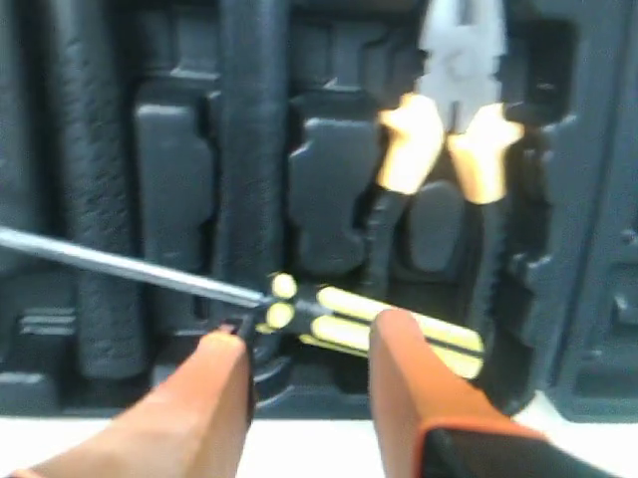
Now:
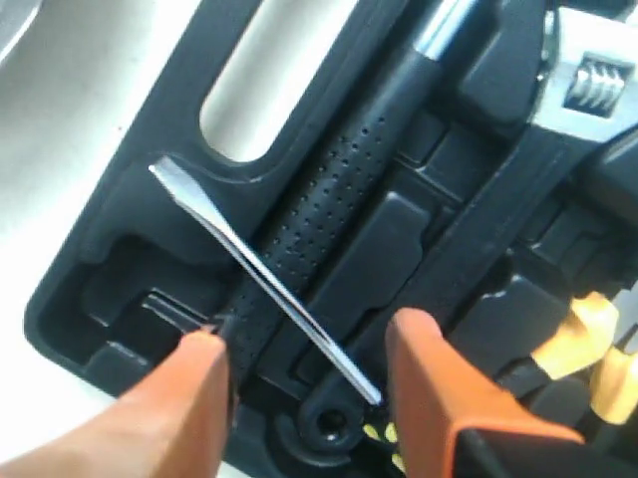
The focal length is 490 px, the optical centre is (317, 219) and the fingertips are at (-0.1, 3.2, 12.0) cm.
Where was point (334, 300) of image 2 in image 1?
[166, 235]
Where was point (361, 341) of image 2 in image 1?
[222, 258]
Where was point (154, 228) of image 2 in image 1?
out of view
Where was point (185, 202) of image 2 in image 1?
out of view
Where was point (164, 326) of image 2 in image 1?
[49, 338]
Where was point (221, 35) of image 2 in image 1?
out of view
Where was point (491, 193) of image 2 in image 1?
[235, 56]
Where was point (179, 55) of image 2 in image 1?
out of view
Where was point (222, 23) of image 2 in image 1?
out of view
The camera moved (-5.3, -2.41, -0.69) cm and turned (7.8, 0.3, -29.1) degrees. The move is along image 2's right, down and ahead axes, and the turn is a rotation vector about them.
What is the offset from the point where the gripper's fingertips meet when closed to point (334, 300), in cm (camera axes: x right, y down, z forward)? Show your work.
Same point in image 1: (166, 235)
Lens distortion: small
With the camera's turn undone = (166, 235) rotated by (-7.8, -0.3, 29.1) degrees = (158, 223)
Disparity in x = 158 - 334 = -176 px
Pixels from centre = 158 - 317 = -159 px
Depth = (focal length * move right - pixels from centre * move ahead) / disparity = (490 * (-5.3) - (-159) * (-0.69)) / (-176) = (-2597 - 109.71) / (-176) = -2706.71 / (-176) = 15.4 cm
Right of the camera = (x - centre x) * depth / focal length = (334 - 317) * 15.4 / 490 = 0.5 cm
Down from the camera = (y - centre y) * depth / focal length = (300 - 219) * 15.4 / 490 = 2.5 cm
From the fingertips = (right, down, depth) - fingertips = (0.5, 2.5, 15.4) - (-0.1, 3.2, 12.0) = (0.6, -0.7, 3.4) cm
Would closing now pinch that exact spot? no
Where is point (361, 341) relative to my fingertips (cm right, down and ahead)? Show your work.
Same point in image 1: (222, 258)
Lens distortion: small
With the camera's turn undone = (222, 258) rotated by (-7.8, -0.3, 29.1) degrees = (194, 270)
Disparity in x = 194 - 361 = -167 px
Pixels from centre = 194 - 317 = -123 px
Depth = (focal length * move right - pixels from centre * move ahead) / disparity = (490 * (-5.3) - (-123) * (-0.69)) / (-167) = (-2597 - 84.87) / (-167) = -2681.87 / (-167) = 16.1 cm
Right of the camera = (x - centre x) * depth / focal length = (361 - 317) * 16.1 / 490 = 1.4 cm
Down from the camera = (y - centre y) * depth / focal length = (341 - 219) * 16.1 / 490 = 4.0 cm
From the fingertips = (right, down, depth) - fingertips = (1.4, 4.0, 16.1) - (-0.1, 3.2, 12.0) = (1.5, 0.8, 4.1) cm
Would closing now pinch that exact spot? no
